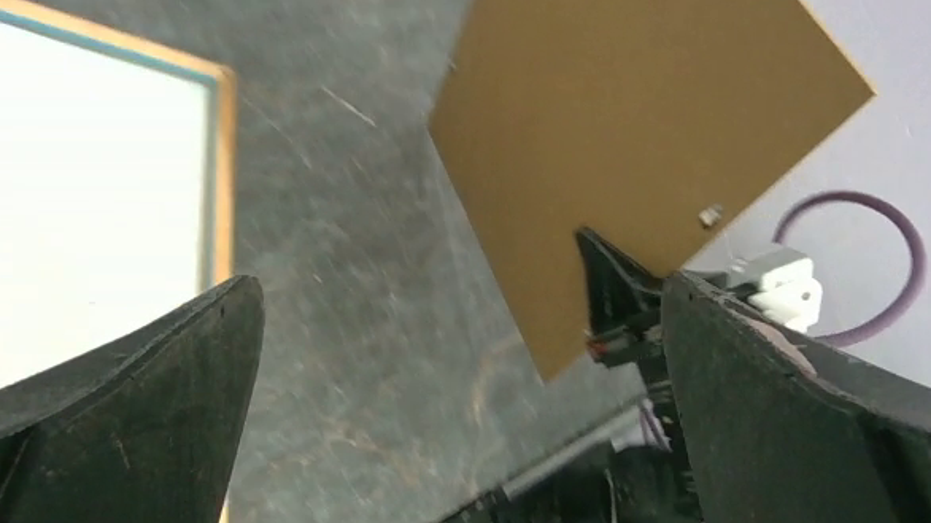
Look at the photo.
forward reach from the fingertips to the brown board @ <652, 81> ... 243 mm
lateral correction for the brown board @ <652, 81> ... Right
